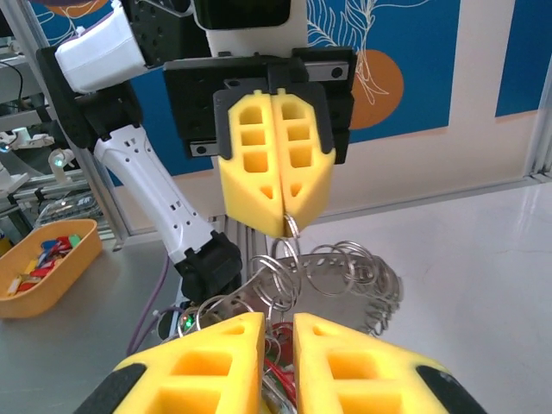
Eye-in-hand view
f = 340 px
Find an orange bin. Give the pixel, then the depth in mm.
(43, 259), 743 mm
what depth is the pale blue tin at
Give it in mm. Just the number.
no pale blue tin in view
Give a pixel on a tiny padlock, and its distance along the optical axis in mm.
tiny padlock not visible
